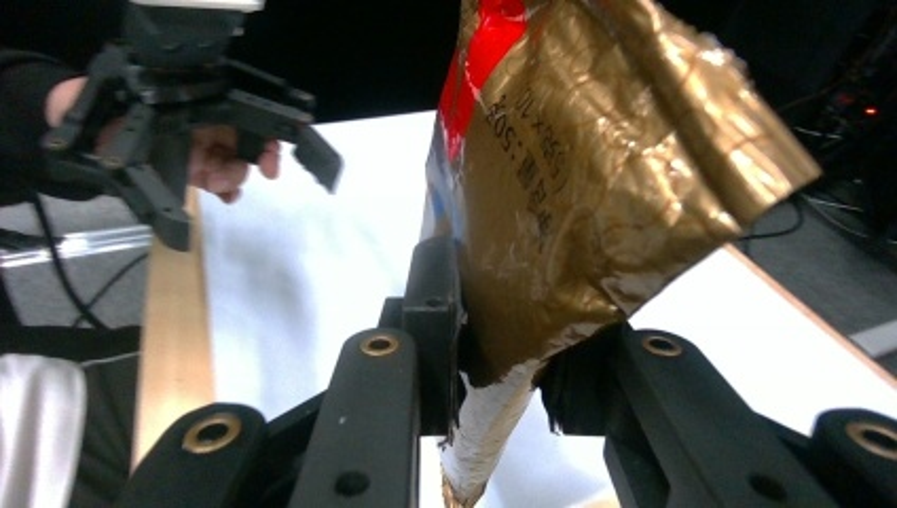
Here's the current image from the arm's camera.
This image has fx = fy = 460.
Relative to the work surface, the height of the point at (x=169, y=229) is 7 inches.
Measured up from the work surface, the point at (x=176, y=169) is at 6 inches.
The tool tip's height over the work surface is 9 inches.
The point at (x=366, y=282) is 0 inches above the work surface.
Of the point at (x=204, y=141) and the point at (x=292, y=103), the point at (x=204, y=141) is lower.
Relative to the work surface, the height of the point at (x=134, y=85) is 8 inches.
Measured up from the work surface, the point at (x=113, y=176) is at 7 inches.
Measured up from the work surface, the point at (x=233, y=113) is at 7 inches.
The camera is 12 inches above the work surface.
